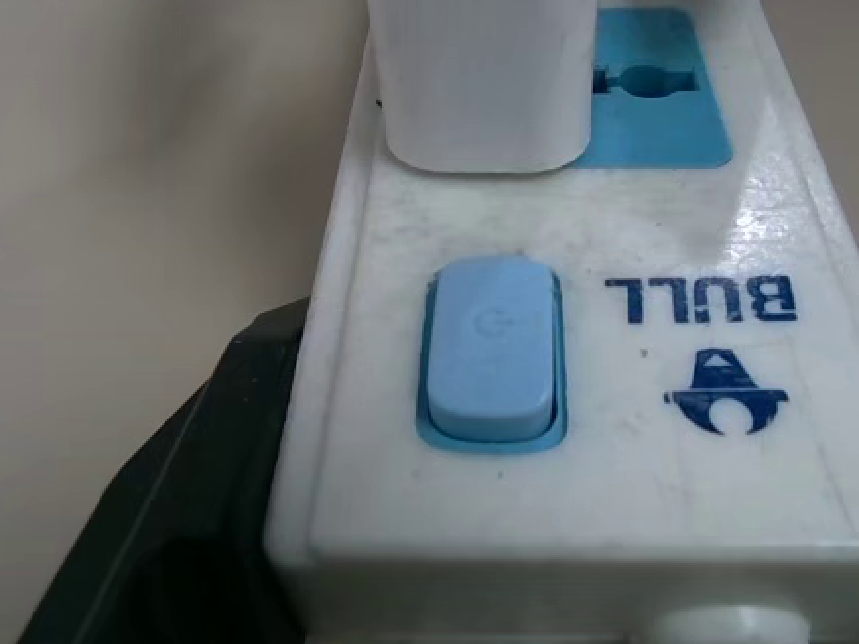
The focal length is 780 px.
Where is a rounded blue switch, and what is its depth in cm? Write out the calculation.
Pixel: (489, 385)
Endpoints: (428, 349), (556, 349)
Size in the image = 556 - 428 = 128 px
Actual size ≈ 1.1 cm
Depth = focal length × actual size / size in the image = 780 × 1.1 / 128 = 6.7 cm
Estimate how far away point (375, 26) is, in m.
0.08
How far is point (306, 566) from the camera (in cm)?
6.2
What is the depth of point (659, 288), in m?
0.08
